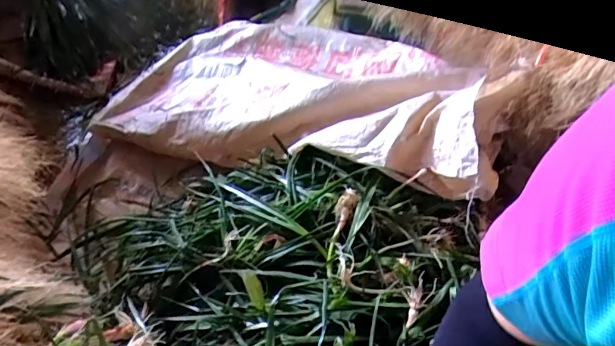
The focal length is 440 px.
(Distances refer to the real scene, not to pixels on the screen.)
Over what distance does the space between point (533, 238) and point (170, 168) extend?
86.6cm

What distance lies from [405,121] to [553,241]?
0.533 metres

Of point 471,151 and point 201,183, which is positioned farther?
point 201,183

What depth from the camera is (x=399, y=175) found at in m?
0.747

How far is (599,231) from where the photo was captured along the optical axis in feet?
0.639

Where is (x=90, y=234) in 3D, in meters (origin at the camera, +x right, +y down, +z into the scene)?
(-0.452, 0.128, 0.908)

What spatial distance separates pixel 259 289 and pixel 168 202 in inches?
17.71

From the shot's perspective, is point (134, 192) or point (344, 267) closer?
point (344, 267)

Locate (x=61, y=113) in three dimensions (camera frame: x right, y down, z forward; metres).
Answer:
(-0.667, -0.162, 1.181)

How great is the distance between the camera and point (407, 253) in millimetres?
674

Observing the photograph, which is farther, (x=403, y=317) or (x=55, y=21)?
(x=55, y=21)

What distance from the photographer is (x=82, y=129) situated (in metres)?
1.161

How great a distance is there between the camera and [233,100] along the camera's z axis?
0.983 metres

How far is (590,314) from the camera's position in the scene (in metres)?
0.206

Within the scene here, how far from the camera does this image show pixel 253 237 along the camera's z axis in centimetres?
71.5

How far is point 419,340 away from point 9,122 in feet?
3.347

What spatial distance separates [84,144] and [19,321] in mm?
563

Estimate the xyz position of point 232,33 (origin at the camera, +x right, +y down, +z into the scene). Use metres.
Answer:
(-0.194, -0.363, 1.134)

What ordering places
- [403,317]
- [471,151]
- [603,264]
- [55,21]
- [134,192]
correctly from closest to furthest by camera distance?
[603,264], [403,317], [471,151], [134,192], [55,21]

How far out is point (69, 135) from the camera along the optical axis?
1.149 m

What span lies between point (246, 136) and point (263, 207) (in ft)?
0.693

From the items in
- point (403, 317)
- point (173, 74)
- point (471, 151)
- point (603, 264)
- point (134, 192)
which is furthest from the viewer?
point (173, 74)

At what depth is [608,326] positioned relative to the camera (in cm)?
19.8
